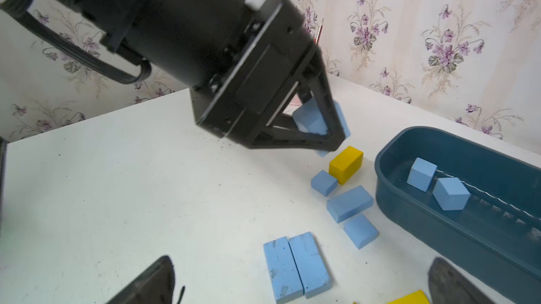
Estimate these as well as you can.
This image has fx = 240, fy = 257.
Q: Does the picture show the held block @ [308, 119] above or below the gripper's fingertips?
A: above
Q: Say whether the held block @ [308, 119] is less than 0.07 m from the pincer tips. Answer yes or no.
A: no
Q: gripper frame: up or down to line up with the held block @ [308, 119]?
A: up
